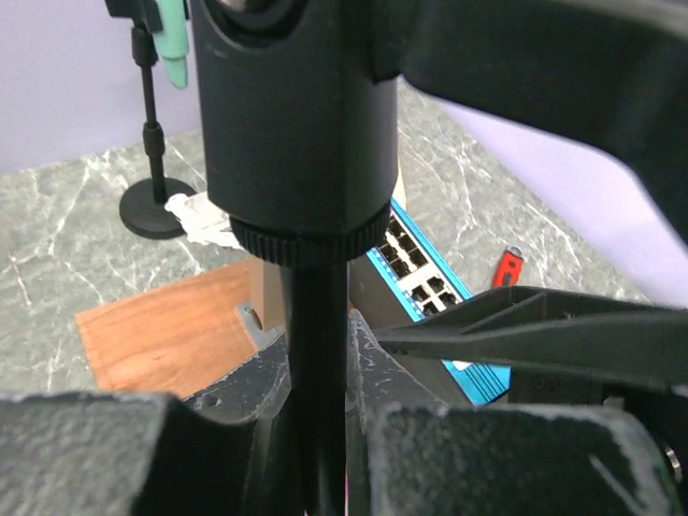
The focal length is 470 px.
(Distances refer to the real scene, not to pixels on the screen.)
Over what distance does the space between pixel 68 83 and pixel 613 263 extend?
3.067 ft

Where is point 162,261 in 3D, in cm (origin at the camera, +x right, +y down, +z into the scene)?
(-24.0, 0.5, 61.8)

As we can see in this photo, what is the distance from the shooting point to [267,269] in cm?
42.6

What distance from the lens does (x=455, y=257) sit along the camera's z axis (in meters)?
0.746

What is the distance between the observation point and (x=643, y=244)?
80.1 centimetres

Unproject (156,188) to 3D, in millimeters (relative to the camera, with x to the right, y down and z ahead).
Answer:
(-254, -94, 633)

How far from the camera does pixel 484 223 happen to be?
2.658ft

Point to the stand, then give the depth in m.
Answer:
(316,312), 0.078 m

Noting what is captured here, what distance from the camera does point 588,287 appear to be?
2.539ft

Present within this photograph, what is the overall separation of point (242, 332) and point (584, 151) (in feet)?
2.215

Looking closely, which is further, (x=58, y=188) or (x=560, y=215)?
(x=560, y=215)

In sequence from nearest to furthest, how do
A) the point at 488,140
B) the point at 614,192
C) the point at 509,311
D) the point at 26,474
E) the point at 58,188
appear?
the point at 26,474 < the point at 509,311 < the point at 58,188 < the point at 614,192 < the point at 488,140

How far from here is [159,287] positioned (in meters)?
0.584

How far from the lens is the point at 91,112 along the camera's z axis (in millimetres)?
662

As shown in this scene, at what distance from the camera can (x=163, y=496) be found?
31 mm

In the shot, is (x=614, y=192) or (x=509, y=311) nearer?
(x=509, y=311)

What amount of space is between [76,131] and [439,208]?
0.575m

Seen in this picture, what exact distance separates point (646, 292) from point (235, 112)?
0.957 metres
